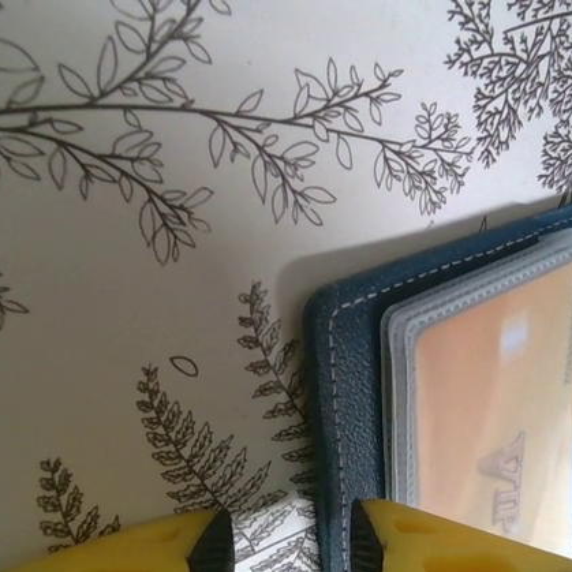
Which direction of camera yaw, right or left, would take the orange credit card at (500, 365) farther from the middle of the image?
left
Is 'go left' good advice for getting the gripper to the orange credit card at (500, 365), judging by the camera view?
no
